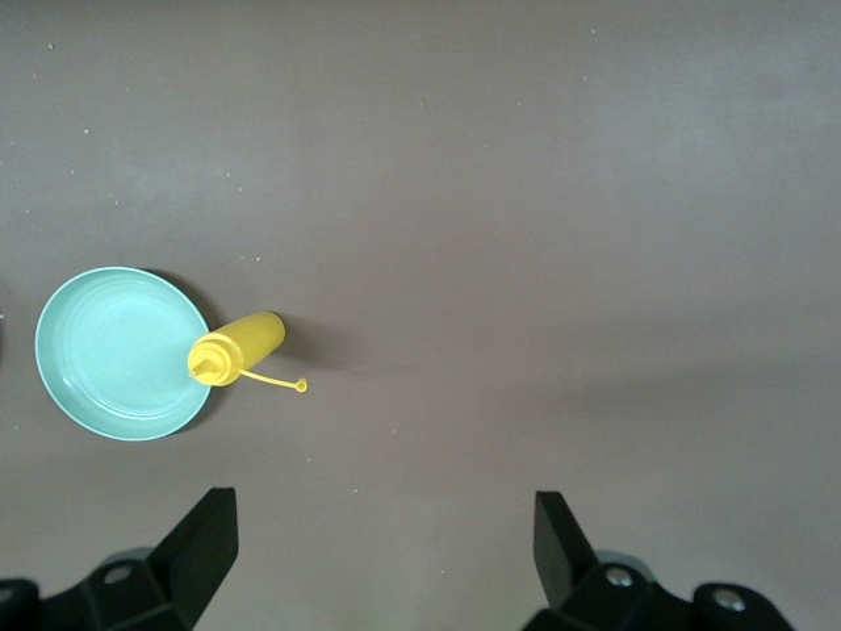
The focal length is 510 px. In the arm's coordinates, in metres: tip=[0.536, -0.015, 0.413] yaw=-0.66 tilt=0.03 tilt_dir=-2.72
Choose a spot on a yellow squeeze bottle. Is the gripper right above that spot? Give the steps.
Yellow squeeze bottle: pixel (224, 355)
Where the gripper would land: (415, 318)
Offset right in the picture ≈ -0.158 m
Offset up in the picture ≈ -0.009 m
Picture right, in the arm's axes = (cos(yaw), sin(yaw)) = (cos(-0.66), sin(-0.66)) = (0.790, -0.613)
Picture up, in the arm's axes = (-sin(yaw), cos(yaw)) = (0.613, 0.790)
Move = offset right * picture right + offset up * picture up = -0.158 * (0.790, -0.613) + (-0.009) * (0.613, 0.790) = (-0.130, 0.090) m
New position = tip + move = (0.536, -0.015) + (-0.130, 0.090) = (0.406, 0.075) m
Distance to move = sqrt((-0.130)^2 + 0.090^2) = 0.158 m
Lined up (within 0.02 m)? 0.158 >= 0.02, so no
